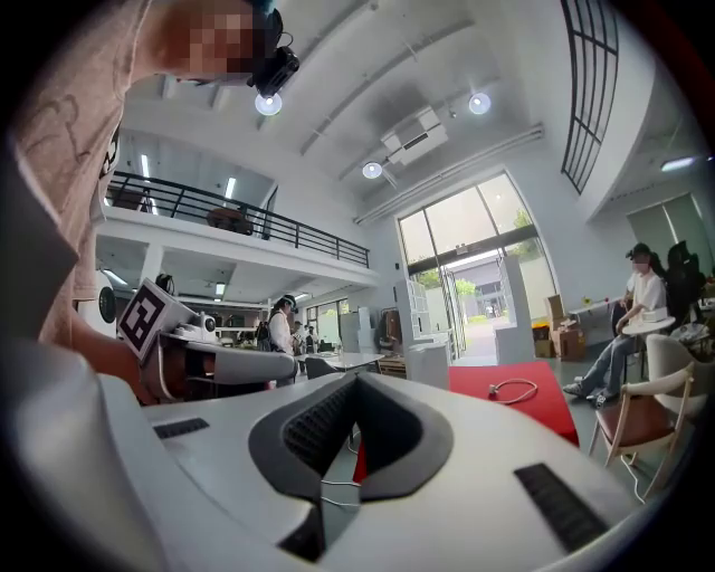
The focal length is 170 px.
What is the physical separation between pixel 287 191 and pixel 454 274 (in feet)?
15.135

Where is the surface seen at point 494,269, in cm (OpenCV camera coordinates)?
(311.6, -38.2, 326.4)

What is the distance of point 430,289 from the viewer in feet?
13.773

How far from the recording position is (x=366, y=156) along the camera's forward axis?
384.0cm

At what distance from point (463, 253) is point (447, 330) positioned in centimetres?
187.6

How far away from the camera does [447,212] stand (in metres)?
3.994

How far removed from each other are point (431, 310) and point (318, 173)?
15.910ft

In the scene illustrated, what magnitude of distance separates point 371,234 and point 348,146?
2.556 metres

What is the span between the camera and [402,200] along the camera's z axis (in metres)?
4.334

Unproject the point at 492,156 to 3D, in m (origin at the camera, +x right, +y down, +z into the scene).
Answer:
(3.204, -3.113, 2.817)

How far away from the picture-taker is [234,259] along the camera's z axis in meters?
2.411

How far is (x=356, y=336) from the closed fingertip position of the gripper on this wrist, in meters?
4.452

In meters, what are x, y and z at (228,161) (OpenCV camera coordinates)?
(-2.852, -2.741, 2.639)

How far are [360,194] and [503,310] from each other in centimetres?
518.6

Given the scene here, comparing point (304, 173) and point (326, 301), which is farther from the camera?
point (326, 301)

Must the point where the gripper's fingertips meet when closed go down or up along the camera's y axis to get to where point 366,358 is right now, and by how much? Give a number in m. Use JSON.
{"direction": "down", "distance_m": 0.741}

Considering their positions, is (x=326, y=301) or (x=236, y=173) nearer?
(x=236, y=173)

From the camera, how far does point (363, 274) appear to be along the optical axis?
443.0 cm

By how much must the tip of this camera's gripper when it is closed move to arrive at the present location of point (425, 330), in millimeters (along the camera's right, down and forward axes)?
(1381, 854, 3199)

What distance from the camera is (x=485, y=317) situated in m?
3.328

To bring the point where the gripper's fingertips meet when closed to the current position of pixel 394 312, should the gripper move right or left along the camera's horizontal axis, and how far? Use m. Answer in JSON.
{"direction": "right", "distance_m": 0.844}

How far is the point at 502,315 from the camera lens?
10.019ft

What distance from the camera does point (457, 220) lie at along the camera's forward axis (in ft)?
12.479

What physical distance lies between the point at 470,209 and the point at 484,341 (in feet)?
10.488
